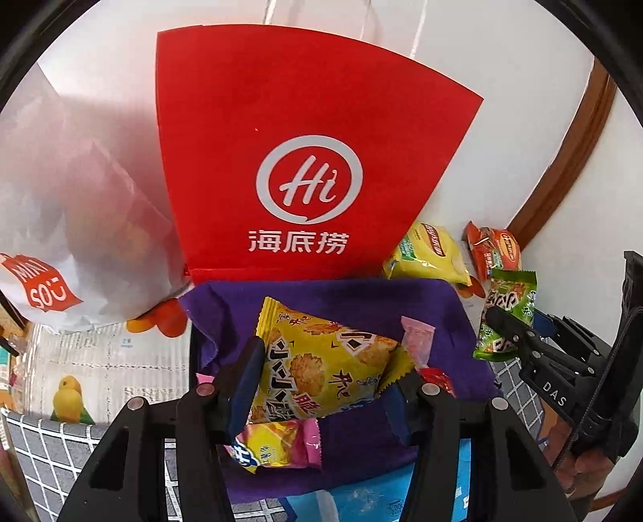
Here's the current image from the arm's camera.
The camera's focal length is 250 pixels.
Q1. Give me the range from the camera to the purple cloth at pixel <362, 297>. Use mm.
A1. 296

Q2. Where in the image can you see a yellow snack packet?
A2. <322, 370>

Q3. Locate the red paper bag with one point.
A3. <306, 161>

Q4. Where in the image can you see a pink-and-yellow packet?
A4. <277, 442>

